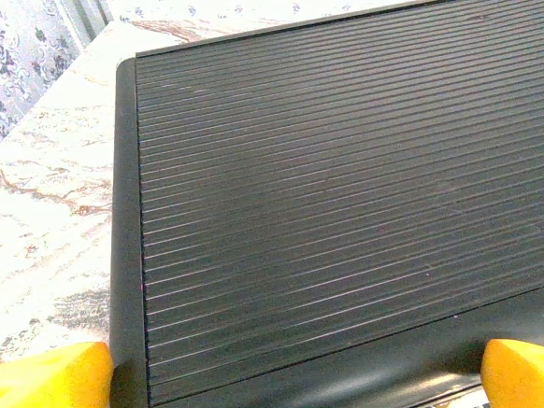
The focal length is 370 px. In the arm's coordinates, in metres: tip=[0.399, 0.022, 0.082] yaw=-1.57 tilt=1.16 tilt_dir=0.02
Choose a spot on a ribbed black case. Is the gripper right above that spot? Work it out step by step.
Ribbed black case: at (362, 187)
Going straight down, the gripper lands at: (295, 363)
Gap right in the image: about 0.024 m
Gap up in the image: about 0.060 m
Image right, in the arm's axes = (cos(yaw), sin(yaw)) = (cos(-1.57), sin(-1.57)) = (0.001, -1.000)
Image up, in the arm's axes = (-sin(yaw), cos(yaw)) = (1.000, 0.001)
Move = gap right * image right + gap up * image up = 0.024 * (0.001, -1.000) + 0.060 * (1.000, 0.001) = (0.060, -0.024) m
New position = tip + move = (0.399, 0.022) + (0.060, -0.024) = (0.459, -0.002) m
Length of the move = sqrt(0.060^2 + (-0.024)^2) = 0.065 m
Lined up (within 0.02 m)? 0.065 >= 0.02, so no
